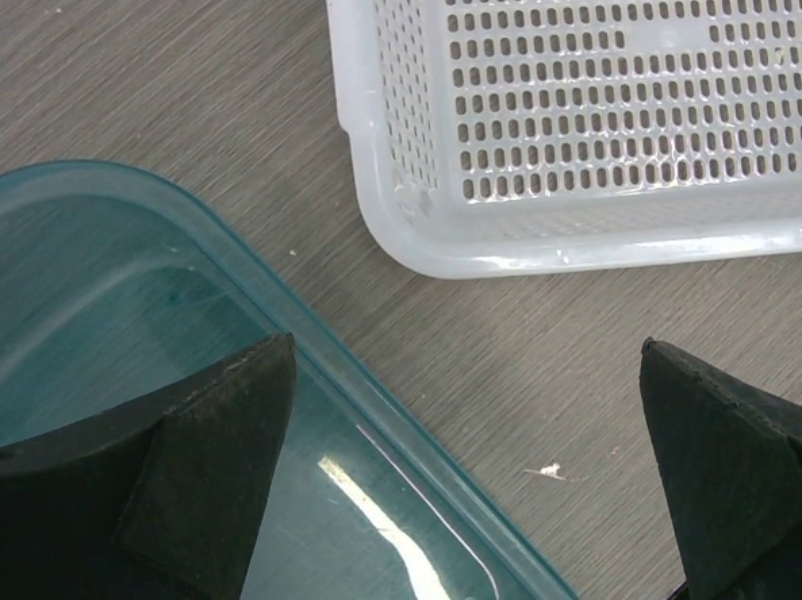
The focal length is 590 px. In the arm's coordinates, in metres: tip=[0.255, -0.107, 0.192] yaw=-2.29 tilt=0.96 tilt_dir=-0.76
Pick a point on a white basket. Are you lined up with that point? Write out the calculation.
White basket: pixel (617, 107)
Where the gripper would land if lowered vertically: (454, 339)
Offset right in the picture ≈ 0.094 m
Offset up in the picture ≈ 0.133 m
Picture right, in the arm's axes = (cos(yaw), sin(yaw)) = (cos(-2.29), sin(-2.29)) = (-0.659, -0.752)
Picture up, in the arm's axes = (-sin(yaw), cos(yaw)) = (0.752, -0.659)
Move = offset right × picture right + offset up × picture up = 0.094 × (-0.659, -0.752) + 0.133 × (0.752, -0.659) = (0.038, -0.158) m
Goal = tip + move = (0.255, -0.107) + (0.038, -0.158) = (0.293, -0.265) m
Distance to move = √(0.038² + (-0.158)²) = 0.163 m
Lined up (within 0.02 m)? 0.163 ≥ 0.02, so no
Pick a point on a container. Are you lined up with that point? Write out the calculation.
Container: pixel (83, 285)
Where the gripper would land if lowered vertically: (454, 339)
Offset right in the picture ≈ -0.201 m
Offset up in the picture ≈ 0.029 m
Picture right, in the arm's axes = (cos(yaw), sin(yaw)) = (cos(-2.29), sin(-2.29)) = (-0.659, -0.752)
Picture up, in the arm's axes = (-sin(yaw), cos(yaw)) = (0.752, -0.659)
Move = offset right × picture right + offset up × picture up = -0.201 × (-0.659, -0.752) + 0.029 × (0.752, -0.659) = (0.154, 0.132) m
Goal = tip + move = (0.255, -0.107) + (0.154, 0.132) = (0.409, 0.025) m
Distance to move = √(0.154² + 0.132²) = 0.203 m
Lined up (within 0.02 m)? 0.203 ≥ 0.02, so no
